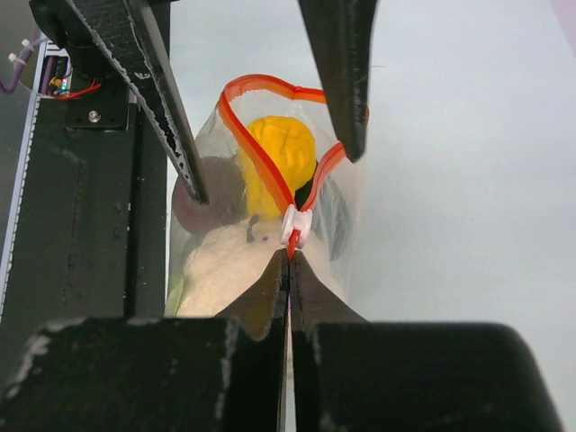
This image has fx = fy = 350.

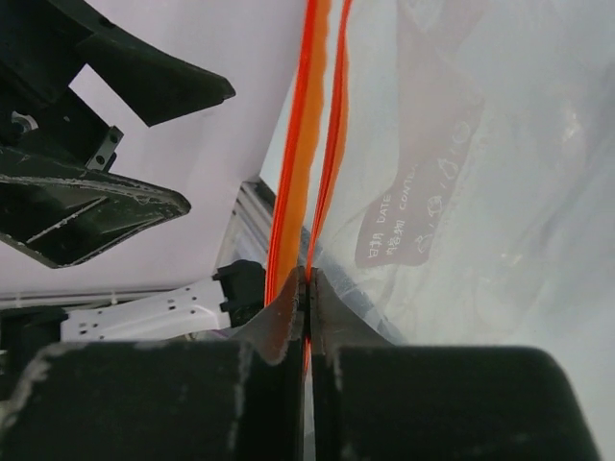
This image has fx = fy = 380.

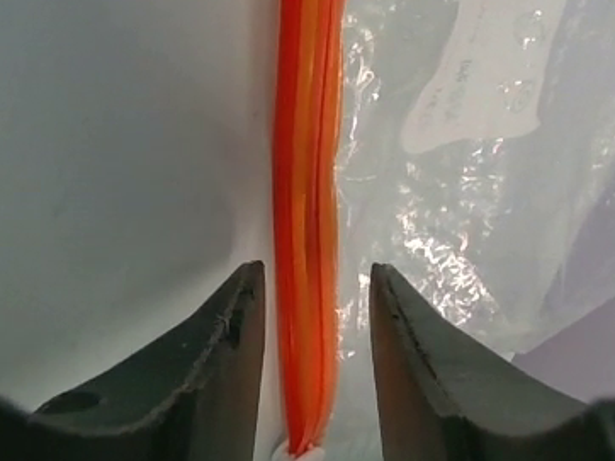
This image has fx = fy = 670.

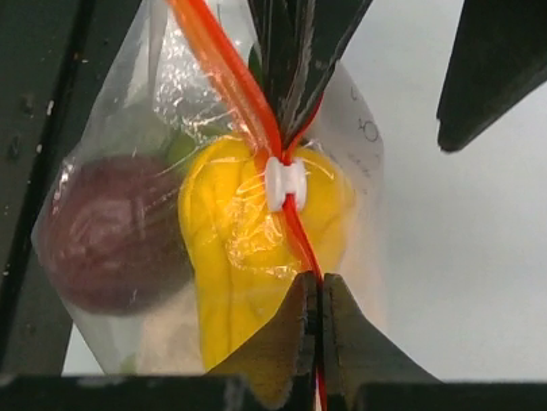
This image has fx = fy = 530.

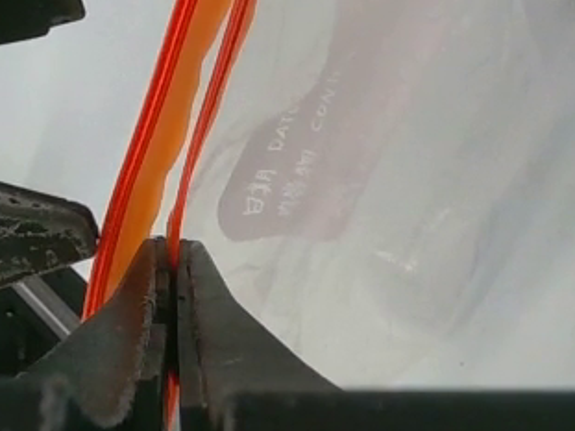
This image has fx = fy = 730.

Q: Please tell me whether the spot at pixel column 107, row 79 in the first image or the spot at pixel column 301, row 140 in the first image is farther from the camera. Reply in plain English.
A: Given the spot at pixel column 107, row 79 in the first image and the spot at pixel column 301, row 140 in the first image, the farther one from the lens is the spot at pixel column 107, row 79 in the first image.
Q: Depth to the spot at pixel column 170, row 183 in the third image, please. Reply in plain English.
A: Along the camera's viewing axis, the spot at pixel column 170, row 183 in the third image is 142 mm out.
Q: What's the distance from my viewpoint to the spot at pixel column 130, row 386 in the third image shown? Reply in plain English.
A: The range from the camera to the spot at pixel column 130, row 386 in the third image shown is 81 mm.
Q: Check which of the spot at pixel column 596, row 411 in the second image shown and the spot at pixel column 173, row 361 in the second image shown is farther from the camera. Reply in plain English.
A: As for the spot at pixel column 596, row 411 in the second image shown and the spot at pixel column 173, row 361 in the second image shown, the farther away is the spot at pixel column 596, row 411 in the second image shown.
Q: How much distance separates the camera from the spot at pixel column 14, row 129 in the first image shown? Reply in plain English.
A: The spot at pixel column 14, row 129 in the first image shown appears at a camera distance of 433 mm.
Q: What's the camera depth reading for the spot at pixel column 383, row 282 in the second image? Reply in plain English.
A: Seen from the camera, the spot at pixel column 383, row 282 in the second image lies at a depth of 488 mm.
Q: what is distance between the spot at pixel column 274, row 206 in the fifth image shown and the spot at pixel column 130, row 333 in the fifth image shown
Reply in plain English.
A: The vector from the spot at pixel column 274, row 206 in the fifth image shown to the spot at pixel column 130, row 333 in the fifth image shown has a length of 341 mm.
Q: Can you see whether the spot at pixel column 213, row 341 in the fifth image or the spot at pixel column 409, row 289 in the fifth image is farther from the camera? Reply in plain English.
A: When the spot at pixel column 213, row 341 in the fifth image and the spot at pixel column 409, row 289 in the fifth image are compared by camera distance, the farther is the spot at pixel column 409, row 289 in the fifth image.
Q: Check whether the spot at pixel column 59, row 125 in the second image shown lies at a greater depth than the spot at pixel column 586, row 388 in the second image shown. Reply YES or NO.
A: NO.
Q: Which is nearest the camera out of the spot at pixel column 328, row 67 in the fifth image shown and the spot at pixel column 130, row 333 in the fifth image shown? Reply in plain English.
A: Looking at the spot at pixel column 328, row 67 in the fifth image shown and the spot at pixel column 130, row 333 in the fifth image shown, the camera sits closer to the spot at pixel column 130, row 333 in the fifth image shown.
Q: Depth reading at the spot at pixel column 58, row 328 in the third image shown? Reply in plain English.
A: The depth of the spot at pixel column 58, row 328 in the third image shown is 135 mm.
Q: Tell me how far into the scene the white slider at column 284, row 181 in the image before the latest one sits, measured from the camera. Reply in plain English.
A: Relative to the camera, the white slider at column 284, row 181 in the image before the latest one sits at a depth of 165 mm.
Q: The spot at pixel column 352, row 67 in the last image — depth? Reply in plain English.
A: The spot at pixel column 352, row 67 in the last image sits 409 mm from the camera.
